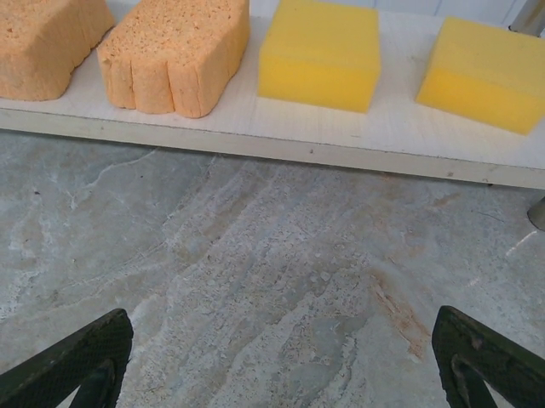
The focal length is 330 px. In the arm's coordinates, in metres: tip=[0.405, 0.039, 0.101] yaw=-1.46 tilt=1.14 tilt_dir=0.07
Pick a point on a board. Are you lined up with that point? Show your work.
Board: pixel (405, 138)
Spot straight below the gripper: (268, 389)
Offset right in the image ~ 0.076 m
Offset up in the image ~ 0.122 m
Image right, in the arm's axes = (cos(yaw), sin(yaw)) = (cos(-1.46), sin(-1.46)) = (0.111, -0.994)
Image up, in the arm's axes = (-sin(yaw), cos(yaw)) = (0.994, 0.111)
Move = offset right * image right + offset up * image up = 0.076 * (0.111, -0.994) + 0.122 * (0.994, 0.111) = (0.130, -0.062) m
New position = tip + move = (0.405, 0.039) + (0.130, -0.062) = (0.535, -0.023) m
Length of the move = sqrt(0.130**2 + (-0.062)**2) = 0.144 m
Lined up (within 0.02 m)? 0.144 >= 0.02, so no
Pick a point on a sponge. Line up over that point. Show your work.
Sponge: pixel (485, 76)
Spot straight below the gripper: (268, 389)
Offset right in the image ~ 0.124 m
Offset up in the image ~ 0.152 m
Image right, in the arm's axes = (cos(yaw), sin(yaw)) = (cos(-1.46), sin(-1.46)) = (0.111, -0.994)
Image up, in the arm's axes = (-sin(yaw), cos(yaw)) = (0.994, 0.111)
Move = offset right * image right + offset up * image up = 0.124 * (0.111, -0.994) + 0.152 * (0.994, 0.111) = (0.165, -0.106) m
New position = tip + move = (0.405, 0.039) + (0.165, -0.106) = (0.570, -0.067) m
Length of the move = sqrt(0.165**2 + (-0.106)**2) = 0.196 m
Already lined up (within 0.02 m)? 0.196 >= 0.02, so no
